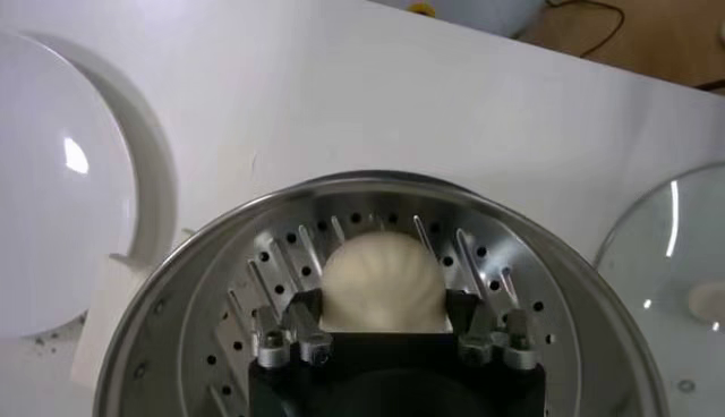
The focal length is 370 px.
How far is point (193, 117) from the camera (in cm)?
38.4
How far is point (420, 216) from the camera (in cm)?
24.7
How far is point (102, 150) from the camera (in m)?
0.382
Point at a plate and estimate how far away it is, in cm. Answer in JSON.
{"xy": [66, 167], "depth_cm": 39.1}
